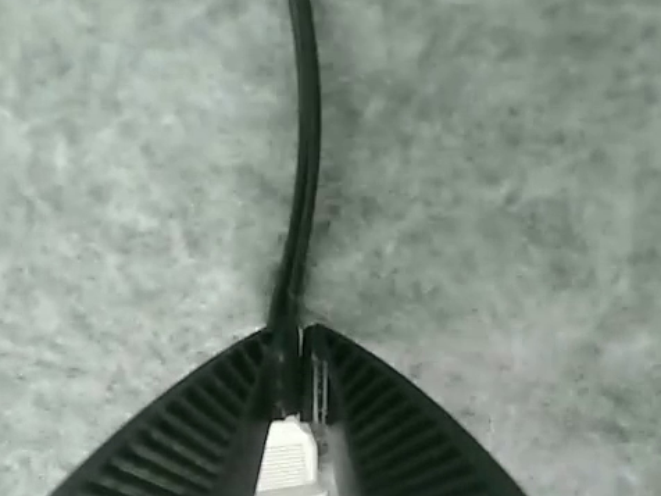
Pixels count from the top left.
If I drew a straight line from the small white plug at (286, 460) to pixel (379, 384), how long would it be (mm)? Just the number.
37
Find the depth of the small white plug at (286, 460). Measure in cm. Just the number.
13.4
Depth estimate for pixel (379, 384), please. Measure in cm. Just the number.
10.9
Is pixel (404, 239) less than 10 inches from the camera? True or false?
True.
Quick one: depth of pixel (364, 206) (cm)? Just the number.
11.8
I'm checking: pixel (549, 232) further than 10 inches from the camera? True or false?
False.
